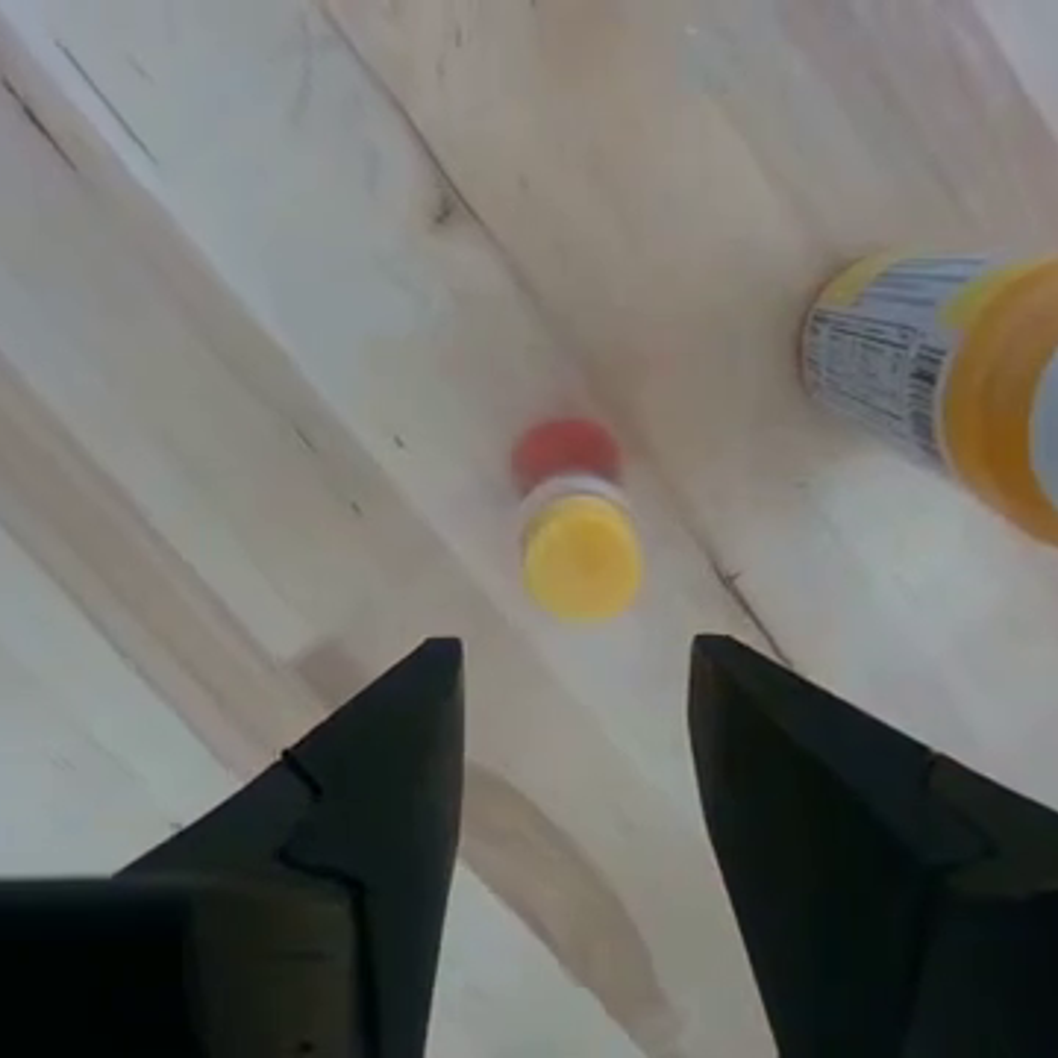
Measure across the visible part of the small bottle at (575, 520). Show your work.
Real size ≈ 1.4 cm
Edge pixels: (524, 526), (627, 515)
Size in the image = sqrt((627 - 524)^2 + (526 - 515)^2) = 104 px
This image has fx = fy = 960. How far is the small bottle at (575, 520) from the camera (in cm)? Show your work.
Distance from the camera = focal length * real size / size in the image = 960 * 1.4 / 104 = 12.9 cm
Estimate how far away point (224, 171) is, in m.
0.174
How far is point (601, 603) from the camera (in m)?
0.129
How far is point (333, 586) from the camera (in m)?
0.195
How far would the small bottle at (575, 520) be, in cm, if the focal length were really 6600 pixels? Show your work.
Distance from the camera = focal length * real size / size in the image = 6600 * 1.4 / 104 = 88.8 cm
